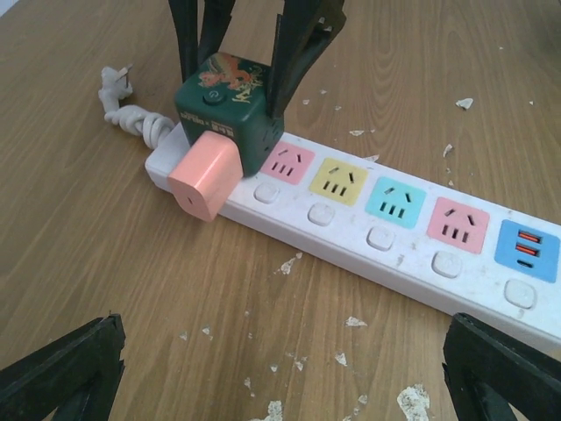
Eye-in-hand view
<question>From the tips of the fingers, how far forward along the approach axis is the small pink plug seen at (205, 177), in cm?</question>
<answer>12.1 centimetres in the pointing direction.</answer>
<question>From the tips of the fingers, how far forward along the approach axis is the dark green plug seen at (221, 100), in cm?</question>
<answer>14.6 centimetres in the pointing direction.</answer>
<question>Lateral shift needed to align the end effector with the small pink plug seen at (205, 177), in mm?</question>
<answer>That's 44 millimetres to the left.</answer>
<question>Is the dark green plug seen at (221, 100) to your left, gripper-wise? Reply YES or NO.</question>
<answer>YES</answer>
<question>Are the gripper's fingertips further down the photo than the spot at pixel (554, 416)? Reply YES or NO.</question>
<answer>NO.</answer>
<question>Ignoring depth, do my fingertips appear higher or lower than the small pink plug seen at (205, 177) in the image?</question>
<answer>In the image, the fingertips appear lower than the small pink plug seen at (205, 177).</answer>
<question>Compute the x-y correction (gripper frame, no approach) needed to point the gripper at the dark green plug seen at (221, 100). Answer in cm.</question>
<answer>Move 3.6 centimetres to the left and 4.5 centimetres up.</answer>
